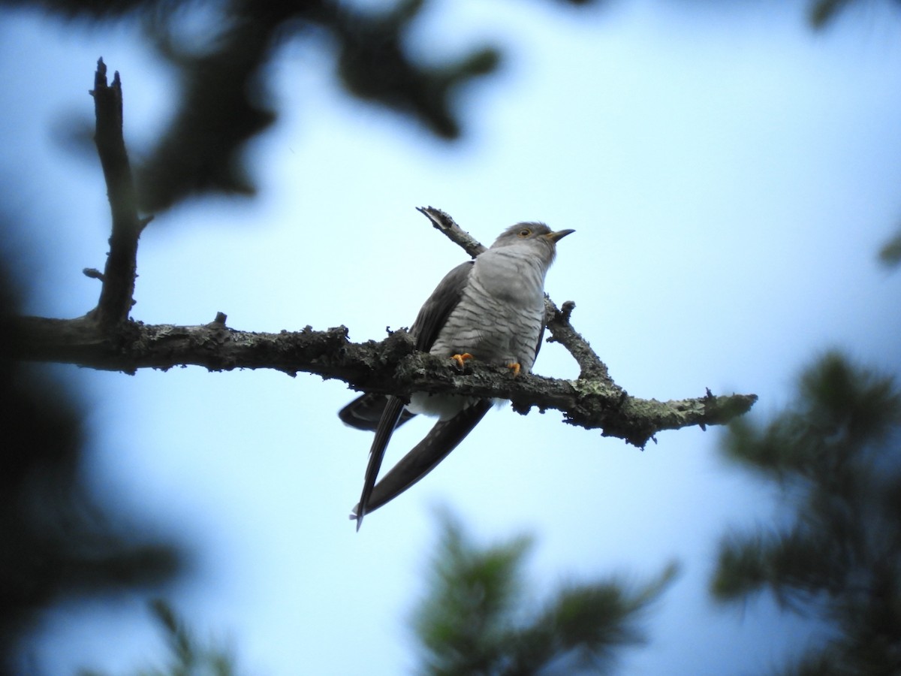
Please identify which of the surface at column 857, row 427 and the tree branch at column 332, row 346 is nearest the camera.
The surface at column 857, row 427 is closer to the camera.
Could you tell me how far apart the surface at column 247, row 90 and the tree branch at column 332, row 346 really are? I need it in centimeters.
Roughly 31.0 centimeters.
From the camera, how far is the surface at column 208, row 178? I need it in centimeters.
Somewhere near 56.8 centimeters.
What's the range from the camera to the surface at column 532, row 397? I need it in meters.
Its depth is about 1.011 meters.
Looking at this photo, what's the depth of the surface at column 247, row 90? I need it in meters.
The surface at column 247, row 90 sits about 0.566 meters away.
